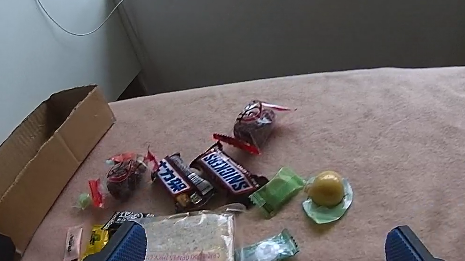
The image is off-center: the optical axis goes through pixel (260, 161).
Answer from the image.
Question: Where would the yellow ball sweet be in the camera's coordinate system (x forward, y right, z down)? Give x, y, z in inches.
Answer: [8.7, 1.9, 1.5]

